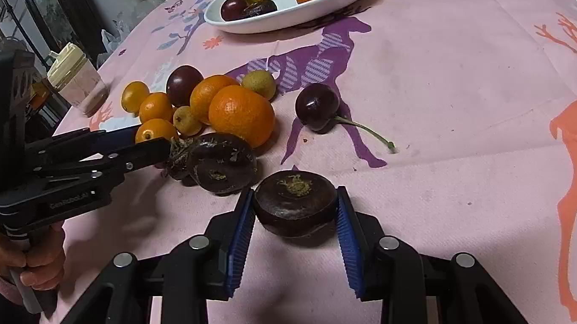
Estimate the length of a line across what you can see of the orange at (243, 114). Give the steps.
Actual size ≈ 4.4 cm
Endpoints: (212, 101), (273, 128)
Size in pixels = √((273 − 212)² + (128 − 101)²) = 67 px
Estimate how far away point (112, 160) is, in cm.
13.7
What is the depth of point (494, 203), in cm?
9.6
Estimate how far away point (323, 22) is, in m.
0.262
